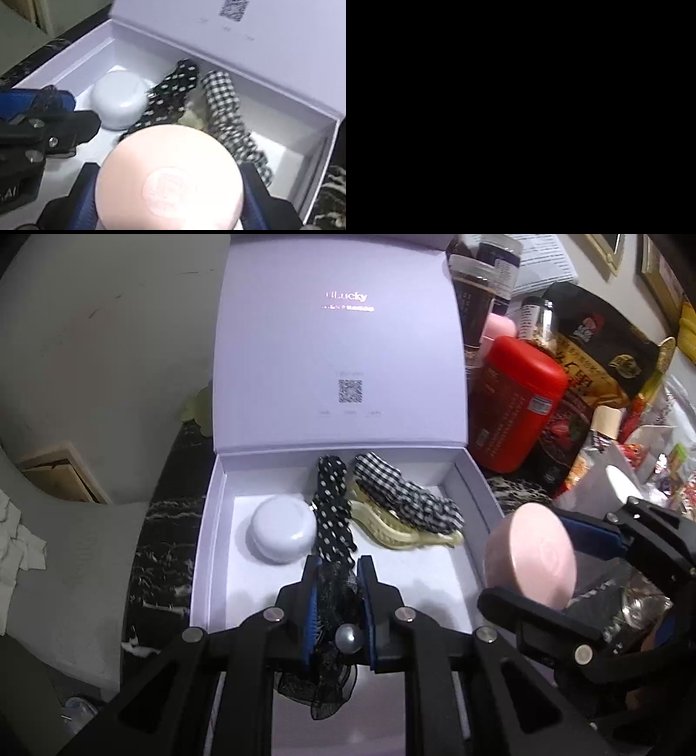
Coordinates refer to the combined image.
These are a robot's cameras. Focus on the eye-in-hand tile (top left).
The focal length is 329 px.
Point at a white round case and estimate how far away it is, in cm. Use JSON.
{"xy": [119, 98], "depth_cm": 25.7}
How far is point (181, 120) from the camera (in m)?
0.26
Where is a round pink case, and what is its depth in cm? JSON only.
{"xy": [171, 196], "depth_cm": 9.9}
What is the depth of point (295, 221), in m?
0.08
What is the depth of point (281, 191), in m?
0.23
